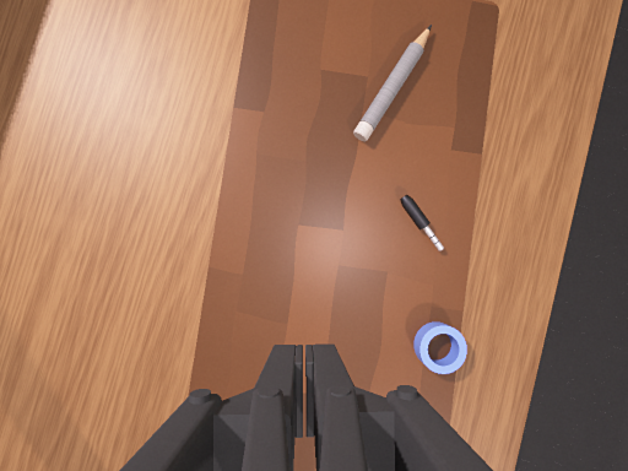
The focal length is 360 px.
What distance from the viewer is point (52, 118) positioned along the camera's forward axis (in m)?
0.367

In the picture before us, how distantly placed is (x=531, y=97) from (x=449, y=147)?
4.31 inches

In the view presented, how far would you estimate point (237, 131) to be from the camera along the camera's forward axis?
374 mm

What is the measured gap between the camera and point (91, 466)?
354mm

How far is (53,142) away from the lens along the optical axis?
366 mm

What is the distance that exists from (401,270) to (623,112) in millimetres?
1489

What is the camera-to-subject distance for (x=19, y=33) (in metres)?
0.370

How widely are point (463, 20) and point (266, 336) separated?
40.1 centimetres

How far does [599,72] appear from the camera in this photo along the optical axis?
39.5cm

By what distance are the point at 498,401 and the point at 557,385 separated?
1159 mm

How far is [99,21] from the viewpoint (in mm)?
374

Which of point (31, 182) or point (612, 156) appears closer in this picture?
point (31, 182)

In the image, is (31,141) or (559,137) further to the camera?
(559,137)

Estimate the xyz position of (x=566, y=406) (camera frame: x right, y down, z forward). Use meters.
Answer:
(0.887, 0.602, 1.252)

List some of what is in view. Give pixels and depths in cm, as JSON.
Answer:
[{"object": "marker", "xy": [391, 87], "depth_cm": 36.5}, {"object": "plug", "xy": [420, 218], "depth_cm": 36.4}]

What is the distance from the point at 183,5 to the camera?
379 millimetres

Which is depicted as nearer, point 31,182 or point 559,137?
point 31,182

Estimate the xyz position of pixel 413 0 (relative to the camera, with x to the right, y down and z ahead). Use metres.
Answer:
(0.109, -0.256, 0.388)
